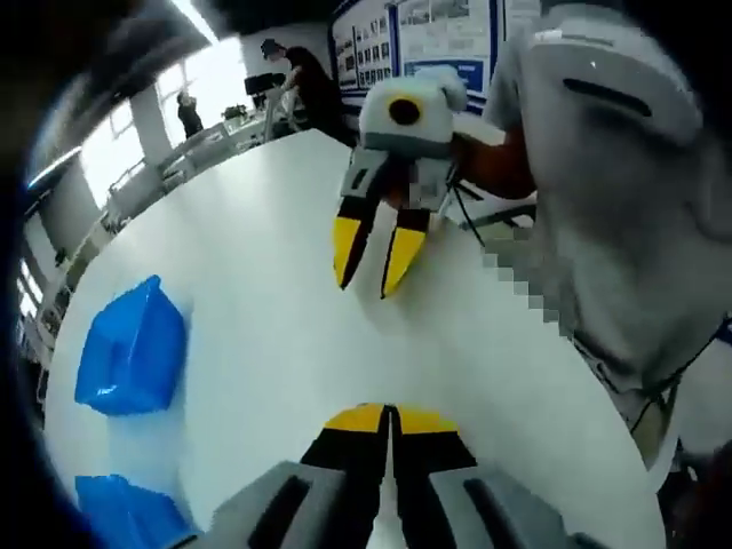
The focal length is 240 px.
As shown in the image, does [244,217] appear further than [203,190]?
No

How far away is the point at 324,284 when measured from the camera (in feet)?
0.67

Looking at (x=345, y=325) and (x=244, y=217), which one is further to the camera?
(x=244, y=217)

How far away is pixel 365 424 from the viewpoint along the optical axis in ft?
0.30

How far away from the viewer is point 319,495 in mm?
46

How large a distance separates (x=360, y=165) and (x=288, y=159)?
0.39 metres

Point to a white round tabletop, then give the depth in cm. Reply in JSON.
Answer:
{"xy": [263, 344], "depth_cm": 16.8}

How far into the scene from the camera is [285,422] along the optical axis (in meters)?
0.13

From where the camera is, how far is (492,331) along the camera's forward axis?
16.4 cm

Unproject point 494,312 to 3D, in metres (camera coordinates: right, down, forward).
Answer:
(0.088, 0.012, 0.174)

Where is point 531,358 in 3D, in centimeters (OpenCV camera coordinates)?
(10.8, 4.4, 14.7)

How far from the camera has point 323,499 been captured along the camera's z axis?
45 mm

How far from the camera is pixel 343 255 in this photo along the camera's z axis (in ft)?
0.52

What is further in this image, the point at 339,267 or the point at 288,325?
the point at 288,325

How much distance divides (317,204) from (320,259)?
0.11 meters

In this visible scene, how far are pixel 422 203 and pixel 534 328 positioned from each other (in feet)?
0.43

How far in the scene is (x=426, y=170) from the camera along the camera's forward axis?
175mm

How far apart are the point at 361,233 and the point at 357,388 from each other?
0.11 m
